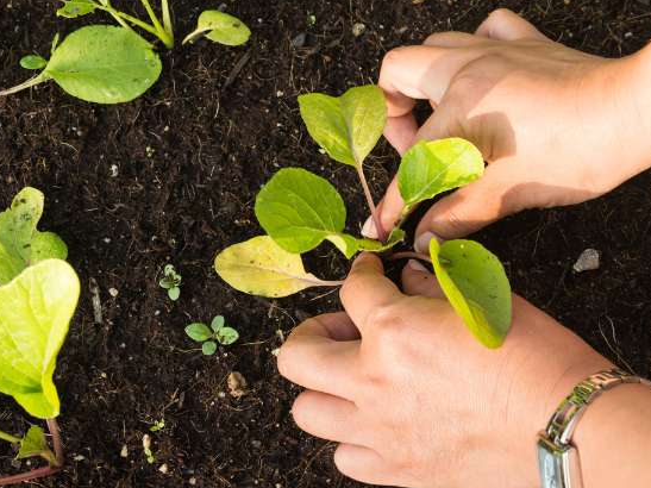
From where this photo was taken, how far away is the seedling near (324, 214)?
45.4 centimetres
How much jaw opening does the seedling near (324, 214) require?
10.8 centimetres
